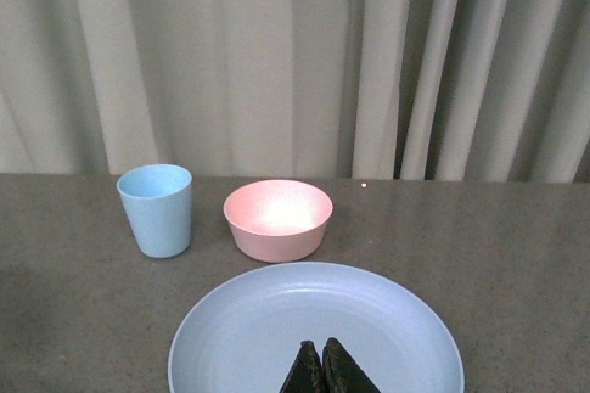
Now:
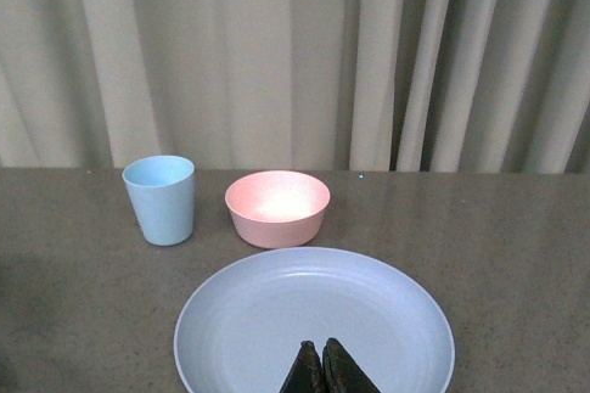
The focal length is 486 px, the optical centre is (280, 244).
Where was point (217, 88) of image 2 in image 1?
[216, 93]
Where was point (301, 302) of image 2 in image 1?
[302, 320]
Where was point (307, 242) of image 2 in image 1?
[307, 256]
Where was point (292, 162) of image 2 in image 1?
[293, 169]
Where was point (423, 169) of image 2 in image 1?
[428, 178]
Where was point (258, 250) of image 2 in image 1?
[257, 263]
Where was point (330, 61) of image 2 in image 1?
[333, 66]
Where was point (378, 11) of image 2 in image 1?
[384, 16]
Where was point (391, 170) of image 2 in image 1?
[395, 179]
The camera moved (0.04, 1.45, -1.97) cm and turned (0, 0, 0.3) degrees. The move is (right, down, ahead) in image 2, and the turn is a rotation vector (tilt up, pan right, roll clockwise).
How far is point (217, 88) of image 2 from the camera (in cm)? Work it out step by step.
Match in image 1: (216, 93)
Lens distortion: small
Without the rotation = (216, 93) rotated by (0, 0, -0.3) degrees = (215, 93)
Parallax in y = 93 − 88 = 5 px, too small to triangulate
Estimated depth ≈ 68.2 cm
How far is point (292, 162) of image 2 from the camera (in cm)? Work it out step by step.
Match in image 1: (293, 169)
Lens distortion: small
Without the rotation = (293, 169) rotated by (0, 0, -0.3) degrees = (293, 169)
Parallax in y = 169 − 162 = 7 px, too small to triangulate
Estimated depth ≈ 72.1 cm
